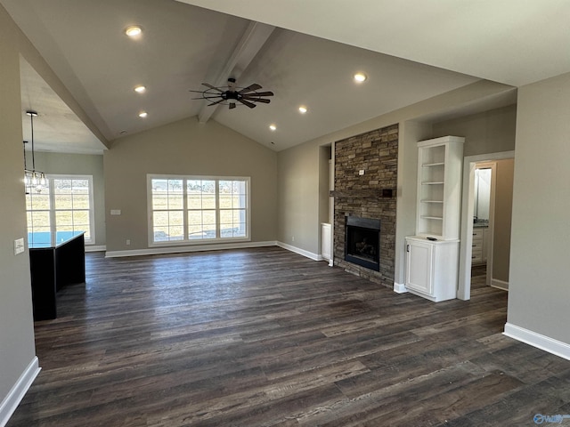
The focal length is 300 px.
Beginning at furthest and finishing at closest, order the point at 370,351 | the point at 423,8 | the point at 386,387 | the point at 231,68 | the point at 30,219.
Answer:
the point at 30,219 > the point at 231,68 > the point at 370,351 > the point at 386,387 > the point at 423,8

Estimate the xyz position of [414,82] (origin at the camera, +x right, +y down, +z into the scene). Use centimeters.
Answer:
(171, -173, 397)

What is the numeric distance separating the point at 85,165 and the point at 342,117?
6.98 metres

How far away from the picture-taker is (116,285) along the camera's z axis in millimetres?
5207

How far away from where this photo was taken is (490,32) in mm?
2123

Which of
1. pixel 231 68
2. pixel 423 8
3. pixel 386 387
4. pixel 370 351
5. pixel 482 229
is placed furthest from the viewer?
pixel 482 229

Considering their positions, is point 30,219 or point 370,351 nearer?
point 370,351

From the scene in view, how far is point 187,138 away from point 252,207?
2.66 m

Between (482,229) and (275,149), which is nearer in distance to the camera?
(482,229)

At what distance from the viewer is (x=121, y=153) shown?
7555 millimetres

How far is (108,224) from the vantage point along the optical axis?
7555mm

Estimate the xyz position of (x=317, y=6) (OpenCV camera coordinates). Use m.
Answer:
(0.20, -1.26, 1.83)

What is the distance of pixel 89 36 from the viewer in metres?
2.92

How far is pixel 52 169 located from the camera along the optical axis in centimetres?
789

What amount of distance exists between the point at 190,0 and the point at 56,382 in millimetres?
3034

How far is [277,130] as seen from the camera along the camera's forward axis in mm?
7441

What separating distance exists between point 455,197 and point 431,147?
2.91ft

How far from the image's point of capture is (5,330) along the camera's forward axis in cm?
212

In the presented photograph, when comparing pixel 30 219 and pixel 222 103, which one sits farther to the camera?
pixel 30 219

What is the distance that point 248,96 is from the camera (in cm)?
483

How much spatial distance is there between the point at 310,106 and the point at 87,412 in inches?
205

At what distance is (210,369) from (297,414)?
94 centimetres

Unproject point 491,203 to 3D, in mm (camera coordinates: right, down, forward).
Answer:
(3556, -177, 5203)
